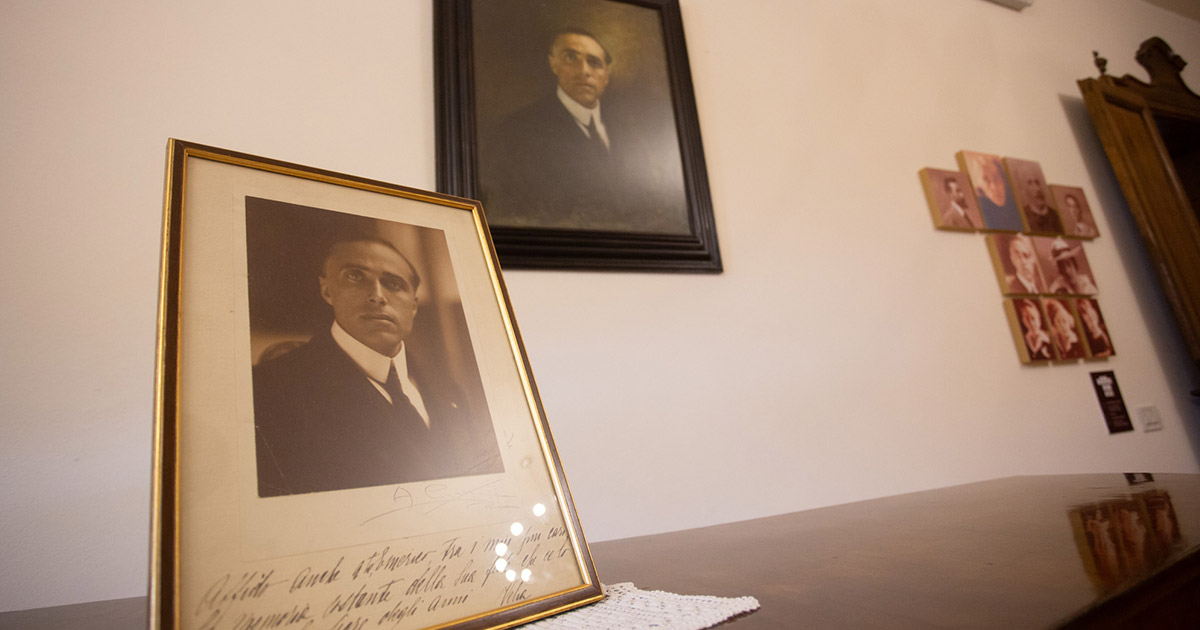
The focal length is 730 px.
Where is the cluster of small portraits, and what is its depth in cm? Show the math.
Position in the image: (1028, 250)
Edge pixels: (966, 151), (1096, 358)
Apparent size = sqrt((1096 - 966)**2 + (358 - 151)**2) = 244 px
True size ~ 66.0 cm
Depth = focal length * true size / apparent size = 730 * 66.0 / 244 = 197.5 cm
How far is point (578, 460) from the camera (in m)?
1.276
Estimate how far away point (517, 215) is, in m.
1.368
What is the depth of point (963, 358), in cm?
175.3
